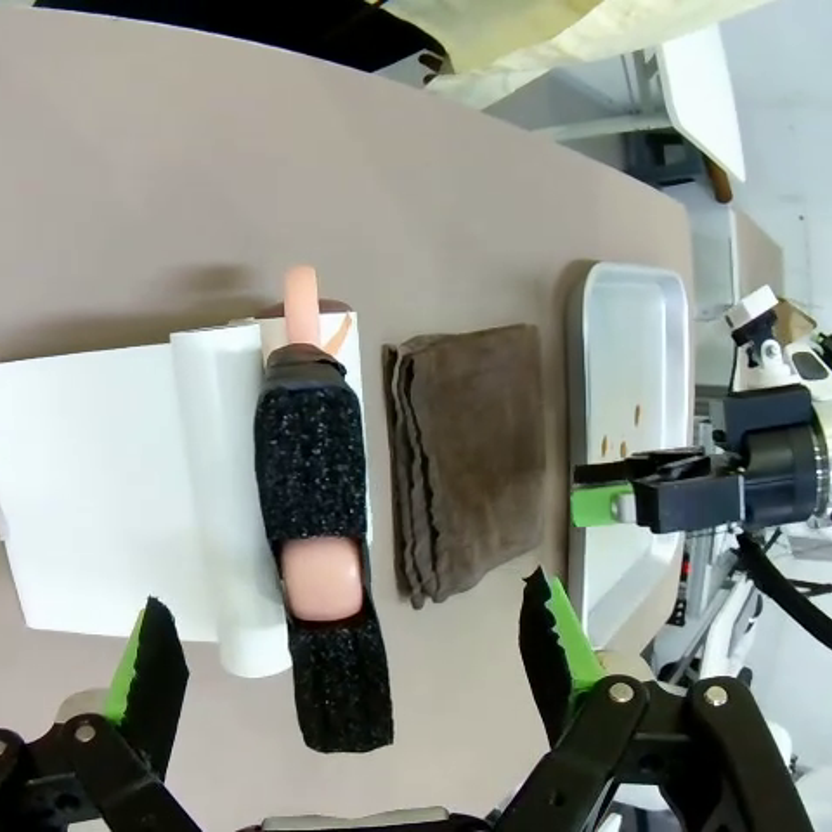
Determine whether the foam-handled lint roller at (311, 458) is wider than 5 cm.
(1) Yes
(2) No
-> 2
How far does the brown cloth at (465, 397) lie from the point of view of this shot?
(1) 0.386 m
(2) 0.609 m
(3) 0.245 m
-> 1
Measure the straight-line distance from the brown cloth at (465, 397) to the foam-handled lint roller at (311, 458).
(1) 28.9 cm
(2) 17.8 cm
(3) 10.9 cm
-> 1
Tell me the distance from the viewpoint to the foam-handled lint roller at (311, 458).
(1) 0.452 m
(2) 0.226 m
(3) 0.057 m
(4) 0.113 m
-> 4
